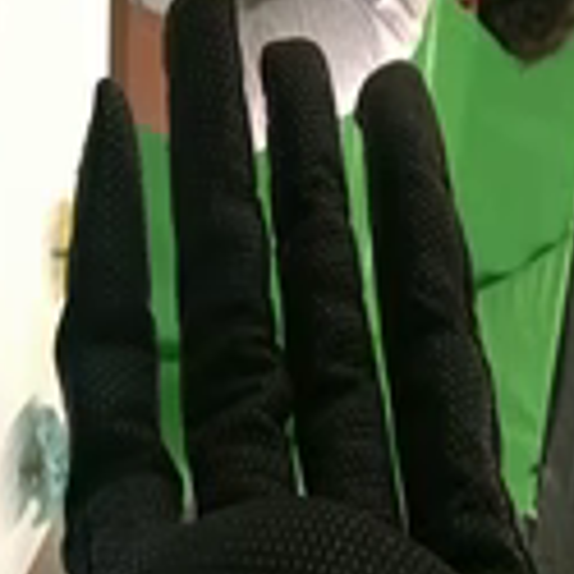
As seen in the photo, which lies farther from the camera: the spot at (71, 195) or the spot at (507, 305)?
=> the spot at (507, 305)
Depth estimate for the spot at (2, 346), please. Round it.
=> about 30 cm
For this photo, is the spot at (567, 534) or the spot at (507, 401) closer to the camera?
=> the spot at (507, 401)
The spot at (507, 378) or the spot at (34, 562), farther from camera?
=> the spot at (507, 378)
